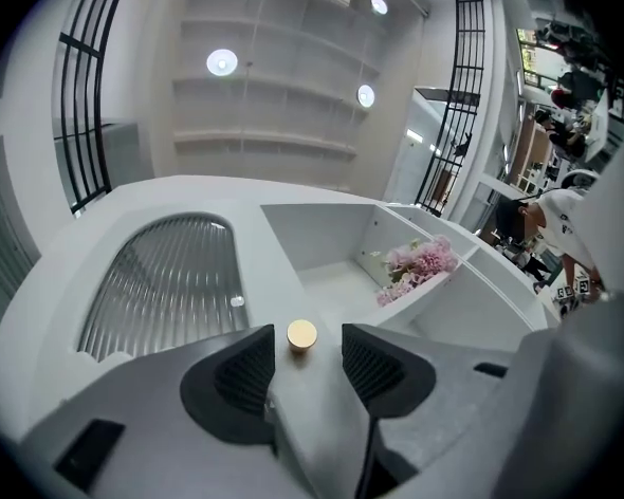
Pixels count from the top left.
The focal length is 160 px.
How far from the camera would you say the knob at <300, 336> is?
4.1 inches
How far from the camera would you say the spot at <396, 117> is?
144.5 inches
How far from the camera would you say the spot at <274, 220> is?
14.7 inches
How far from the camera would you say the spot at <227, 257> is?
6.8 inches
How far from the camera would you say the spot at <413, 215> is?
25.1 inches
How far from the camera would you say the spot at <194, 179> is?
52.6 inches
